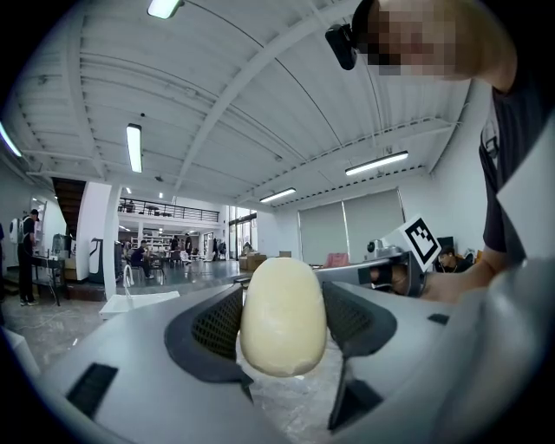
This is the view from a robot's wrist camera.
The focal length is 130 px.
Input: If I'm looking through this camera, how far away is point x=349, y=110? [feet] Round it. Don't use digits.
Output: four feet
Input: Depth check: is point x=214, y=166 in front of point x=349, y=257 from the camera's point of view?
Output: yes
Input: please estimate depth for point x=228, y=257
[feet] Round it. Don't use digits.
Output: twenty-one feet
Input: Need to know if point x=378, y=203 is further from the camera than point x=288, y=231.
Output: no
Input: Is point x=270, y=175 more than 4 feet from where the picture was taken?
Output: yes
